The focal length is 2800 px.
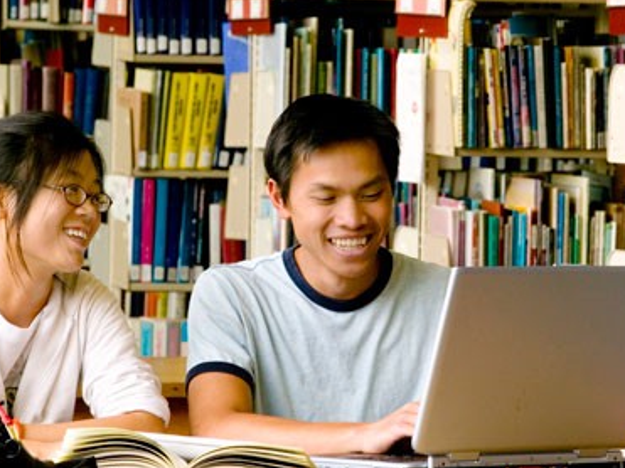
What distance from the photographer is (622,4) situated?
616 cm

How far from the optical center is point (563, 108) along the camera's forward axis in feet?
24.6

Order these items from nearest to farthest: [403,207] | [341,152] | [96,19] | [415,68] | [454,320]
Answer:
[454,320] < [341,152] < [415,68] < [403,207] < [96,19]

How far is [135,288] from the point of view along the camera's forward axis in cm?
1011

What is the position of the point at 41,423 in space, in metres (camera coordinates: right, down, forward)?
(-0.45, 0.31, 4.63)

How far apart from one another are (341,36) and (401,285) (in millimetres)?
3970

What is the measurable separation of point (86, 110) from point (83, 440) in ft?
26.4

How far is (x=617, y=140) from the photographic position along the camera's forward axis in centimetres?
625

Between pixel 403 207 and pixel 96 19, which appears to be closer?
pixel 403 207

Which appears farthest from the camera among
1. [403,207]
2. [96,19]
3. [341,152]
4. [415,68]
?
[96,19]

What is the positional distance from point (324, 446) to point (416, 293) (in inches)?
29.1

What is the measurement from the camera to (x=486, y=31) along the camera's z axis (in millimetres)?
7863

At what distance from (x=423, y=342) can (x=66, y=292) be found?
630mm

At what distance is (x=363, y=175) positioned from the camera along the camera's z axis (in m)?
4.49

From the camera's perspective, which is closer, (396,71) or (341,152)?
(341,152)

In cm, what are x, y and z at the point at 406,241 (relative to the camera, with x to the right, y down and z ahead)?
(26, 2, 770)

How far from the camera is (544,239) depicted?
757 cm

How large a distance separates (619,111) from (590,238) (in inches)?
55.5

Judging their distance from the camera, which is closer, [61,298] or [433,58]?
[61,298]

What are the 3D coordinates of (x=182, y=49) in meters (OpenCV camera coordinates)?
(-0.48, -0.68, 10.33)

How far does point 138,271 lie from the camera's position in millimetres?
10175

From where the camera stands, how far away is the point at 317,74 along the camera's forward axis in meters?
8.55

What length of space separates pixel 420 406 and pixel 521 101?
3.96 m
